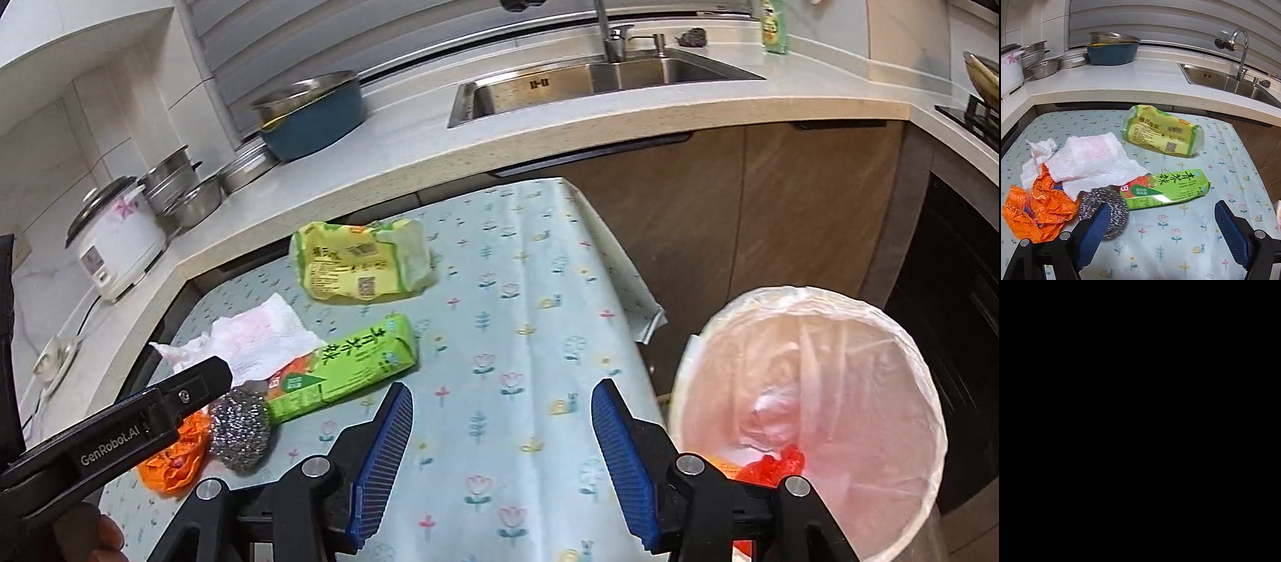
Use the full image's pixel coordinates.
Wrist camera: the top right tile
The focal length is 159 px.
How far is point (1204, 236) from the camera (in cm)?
21.8
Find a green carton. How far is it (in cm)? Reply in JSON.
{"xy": [1169, 189], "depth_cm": 25.5}
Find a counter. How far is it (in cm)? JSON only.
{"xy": [1151, 77], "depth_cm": 51.9}
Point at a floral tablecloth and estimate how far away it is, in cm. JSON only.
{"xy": [1176, 249], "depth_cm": 20.1}
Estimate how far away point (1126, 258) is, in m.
0.185
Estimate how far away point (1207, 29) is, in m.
0.707
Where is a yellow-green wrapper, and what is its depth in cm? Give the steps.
Location: (1161, 134)
Endpoints: (1126, 119), (1203, 144)
Size in pixels = √((1203 - 1126)² + (144 - 119)²) = 81 px
True size ≈ 17.1 cm
Distance from the camera = focal length · true size / size in pixels = 159 · 17.1 / 81 = 33.6 cm
